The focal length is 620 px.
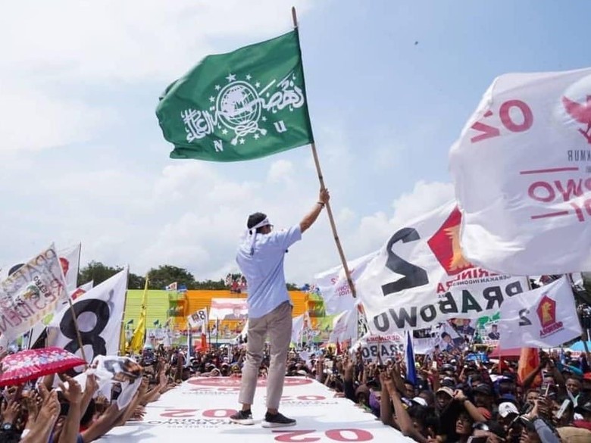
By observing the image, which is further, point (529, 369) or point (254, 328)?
point (529, 369)

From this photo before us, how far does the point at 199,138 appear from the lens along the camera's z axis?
17.5 feet

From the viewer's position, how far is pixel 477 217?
4.59 m

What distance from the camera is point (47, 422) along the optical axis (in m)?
2.79

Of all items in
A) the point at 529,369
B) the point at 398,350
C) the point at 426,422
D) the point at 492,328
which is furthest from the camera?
the point at 492,328

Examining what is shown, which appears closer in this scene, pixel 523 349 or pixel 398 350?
pixel 523 349

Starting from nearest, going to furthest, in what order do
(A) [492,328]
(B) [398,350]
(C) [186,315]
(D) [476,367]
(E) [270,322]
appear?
(E) [270,322] < (D) [476,367] < (B) [398,350] < (A) [492,328] < (C) [186,315]

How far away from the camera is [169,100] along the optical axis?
5.50m

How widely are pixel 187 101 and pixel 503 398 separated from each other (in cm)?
468

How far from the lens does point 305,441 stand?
11.6 feet

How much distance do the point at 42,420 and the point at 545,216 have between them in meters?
3.39

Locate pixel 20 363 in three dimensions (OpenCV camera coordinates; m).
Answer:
(-1.75, 0.91, 3.94)

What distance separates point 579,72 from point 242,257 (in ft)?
9.63

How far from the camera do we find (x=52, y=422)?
284 cm

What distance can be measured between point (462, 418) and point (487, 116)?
2583mm

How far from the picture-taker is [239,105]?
5.47 meters

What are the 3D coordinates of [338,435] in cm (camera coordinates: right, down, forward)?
(26, 129, 372)

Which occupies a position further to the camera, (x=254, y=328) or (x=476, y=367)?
(x=476, y=367)

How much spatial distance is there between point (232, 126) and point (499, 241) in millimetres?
2431

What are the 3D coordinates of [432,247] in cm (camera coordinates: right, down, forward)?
(163, 31, 736)

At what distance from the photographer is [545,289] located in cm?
726

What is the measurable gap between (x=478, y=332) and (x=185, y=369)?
15345 millimetres

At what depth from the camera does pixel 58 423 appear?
3830 millimetres
